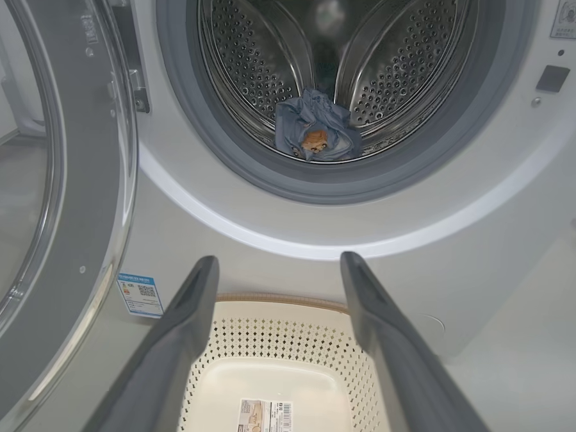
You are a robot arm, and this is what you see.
depth to the surface at column 495, row 35: 25.6 cm.
depth to the surface at column 314, row 324: 46.0 cm.
depth to the basket at pixel column 279, row 340: 47.8 cm.
